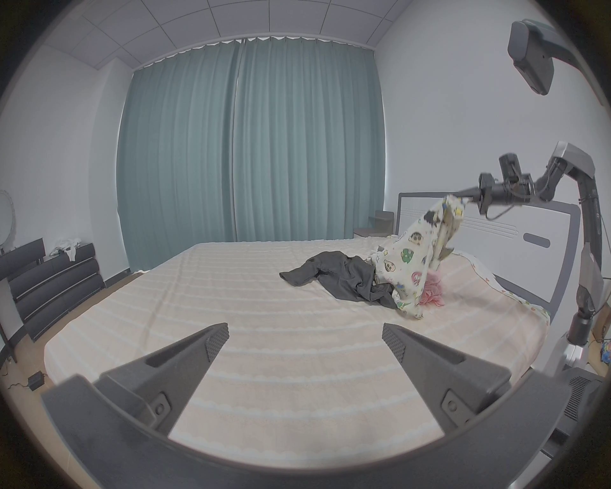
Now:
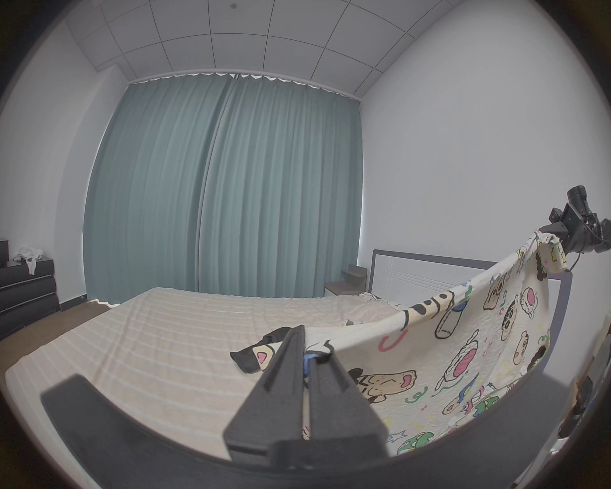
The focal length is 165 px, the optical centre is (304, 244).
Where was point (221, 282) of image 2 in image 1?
[257, 233]
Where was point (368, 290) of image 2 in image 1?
[396, 232]
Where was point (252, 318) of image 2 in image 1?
[292, 253]
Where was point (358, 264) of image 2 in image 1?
[384, 208]
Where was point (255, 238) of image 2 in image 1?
[286, 189]
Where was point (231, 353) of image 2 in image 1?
[281, 274]
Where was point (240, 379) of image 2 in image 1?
[292, 290]
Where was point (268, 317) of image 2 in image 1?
[306, 252]
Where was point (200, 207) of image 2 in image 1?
[230, 166]
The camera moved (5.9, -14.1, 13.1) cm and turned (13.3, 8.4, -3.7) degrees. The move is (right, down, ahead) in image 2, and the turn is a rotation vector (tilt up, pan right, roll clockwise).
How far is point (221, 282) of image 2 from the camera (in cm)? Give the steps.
Match in image 1: (257, 233)
Lens distortion: too large to triangulate
Estimated depth ≈ 144.7 cm
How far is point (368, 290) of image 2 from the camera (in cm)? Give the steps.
Match in image 1: (396, 232)
Lens distortion: too large to triangulate
Estimated depth ≈ 151.2 cm
